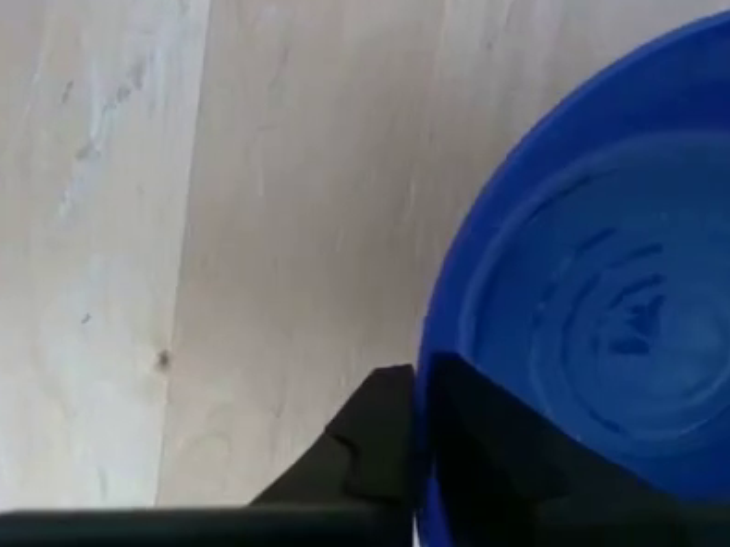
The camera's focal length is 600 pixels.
Give me the range from the camera to the point at <43, 366>. Report lengths in cm. 13.8 cm.
What's the depth of the point at <322, 41> in this frame in cm? 11.7 cm.
the camera and the point at <352, 135> more than 6.9 cm apart? Yes.
Less than 30 cm between the lens and the point at <274, 230>? Yes.
does the point at <632, 326> sit further than 19 cm away from the lens No.
